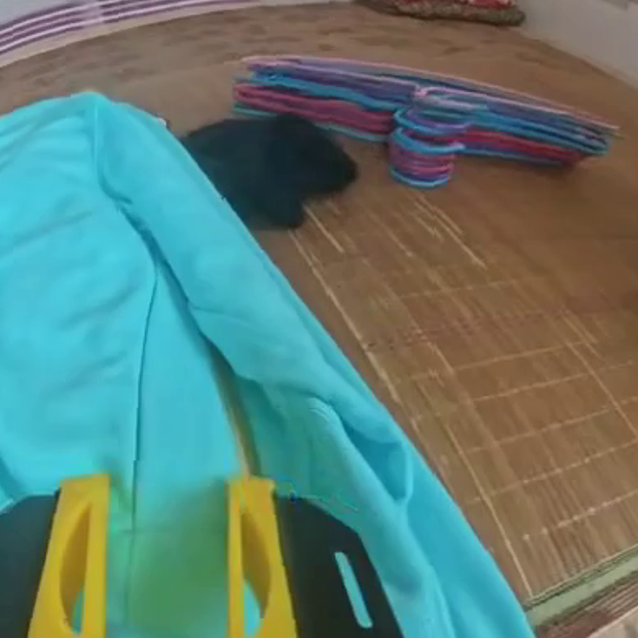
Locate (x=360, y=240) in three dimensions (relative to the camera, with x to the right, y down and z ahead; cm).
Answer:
(3.9, -7.1, 43.9)

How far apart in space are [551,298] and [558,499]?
207 millimetres

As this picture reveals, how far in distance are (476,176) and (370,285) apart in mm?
292

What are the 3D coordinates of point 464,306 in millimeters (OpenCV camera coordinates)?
(116, -14, 381)

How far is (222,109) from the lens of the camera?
734mm

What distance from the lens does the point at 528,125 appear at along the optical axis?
22.99 inches

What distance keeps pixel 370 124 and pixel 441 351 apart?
14.93 inches

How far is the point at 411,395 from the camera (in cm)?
30.5

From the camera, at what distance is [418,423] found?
28.8 centimetres

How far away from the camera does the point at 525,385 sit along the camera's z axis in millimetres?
321

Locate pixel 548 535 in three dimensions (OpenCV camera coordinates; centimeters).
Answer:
(13.4, 10.5, 23.0)

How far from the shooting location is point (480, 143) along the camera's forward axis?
0.61 metres

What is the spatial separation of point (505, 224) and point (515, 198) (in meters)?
0.08

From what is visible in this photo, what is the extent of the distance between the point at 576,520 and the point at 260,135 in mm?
409

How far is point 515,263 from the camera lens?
1.447 feet

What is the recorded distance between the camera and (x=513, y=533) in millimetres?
230

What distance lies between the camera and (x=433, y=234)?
18.16 inches
